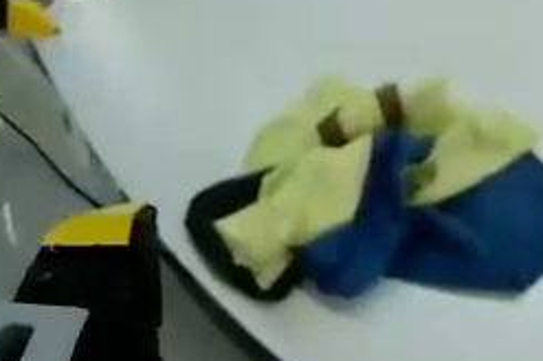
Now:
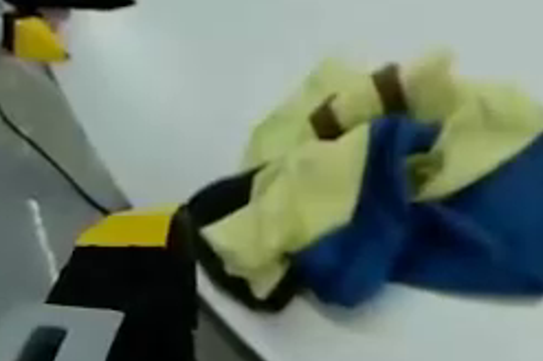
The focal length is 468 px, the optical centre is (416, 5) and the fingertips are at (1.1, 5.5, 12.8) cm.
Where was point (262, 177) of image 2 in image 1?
[271, 177]
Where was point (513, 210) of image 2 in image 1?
[498, 217]
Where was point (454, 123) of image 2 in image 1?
[447, 138]
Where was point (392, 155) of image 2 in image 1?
[392, 163]
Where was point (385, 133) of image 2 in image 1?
[387, 144]
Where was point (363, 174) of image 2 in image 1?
[365, 179]
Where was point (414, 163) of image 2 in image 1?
[410, 172]
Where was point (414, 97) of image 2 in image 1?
[410, 114]
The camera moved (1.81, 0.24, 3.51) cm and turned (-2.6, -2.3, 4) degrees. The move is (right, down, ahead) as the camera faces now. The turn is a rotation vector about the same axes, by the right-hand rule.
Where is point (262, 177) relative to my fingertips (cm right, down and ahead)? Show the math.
In image 1: (271, 177)
Lens distortion: significant, but it mostly cancels in the depth
With the camera's turn undone = (271, 177) rotated by (2.6, 2.3, -4) degrees = (305, 160)
Disparity in x = 305 − 262 = 43 px
Pixels from centre = 305 − 416 = -111 px
Depth = (focal length × move right − pixels from centre × move ahead) ÷ disparity = (468 × 1.81 − (-111) × 3.51) ÷ 43 = (847.08 − (-389.61)) ÷ 43 = 1236.69 ÷ 43 = 28.8 cm
Right of the camera ≈ -10.3 cm
Down from the camera ≈ 11.6 cm
Offset = (right, down, depth) − fingertips = (-10.3, 11.6, 28.8) − (1.1, 5.5, 12.8) = (-11.4, 6.1, 16.0) cm
Between the fingers? no
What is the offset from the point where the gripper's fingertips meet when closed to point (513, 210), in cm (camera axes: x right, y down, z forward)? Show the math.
In image 1: (498, 217)
Lens distortion: too large to triangulate
Depth by eye ≈ 25.4 cm
Right of the camera ≈ 5.8 cm
Down from the camera ≈ 12.1 cm
Offset = (right, down, depth) − fingertips = (5.8, 12.1, 25.4) − (1.1, 5.5, 12.8) = (4.7, 6.6, 12.6) cm
Between the fingers? no
